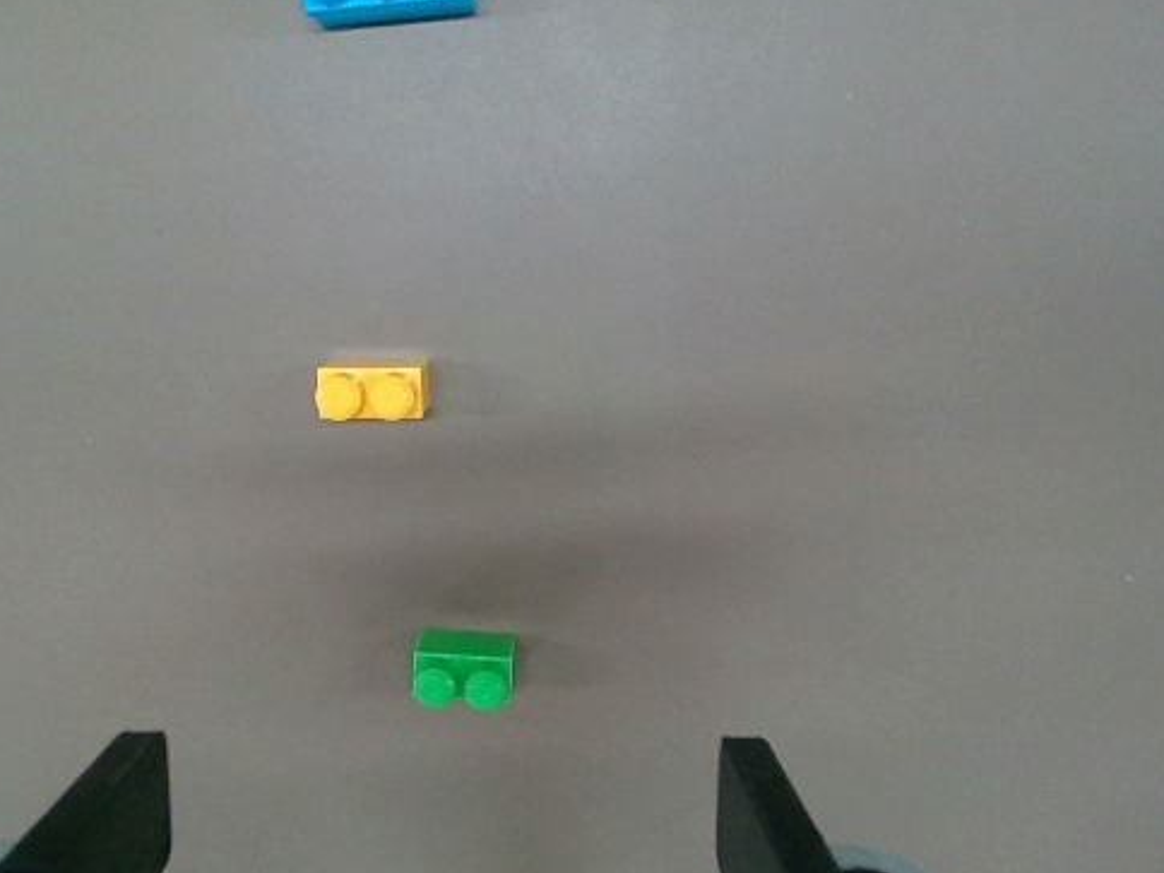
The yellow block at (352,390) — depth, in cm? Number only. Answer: 54.8
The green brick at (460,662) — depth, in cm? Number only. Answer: 58.4
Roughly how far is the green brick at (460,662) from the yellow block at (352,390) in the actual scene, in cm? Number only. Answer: 18.4
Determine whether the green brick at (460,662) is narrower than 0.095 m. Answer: yes
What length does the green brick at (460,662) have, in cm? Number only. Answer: 6.3
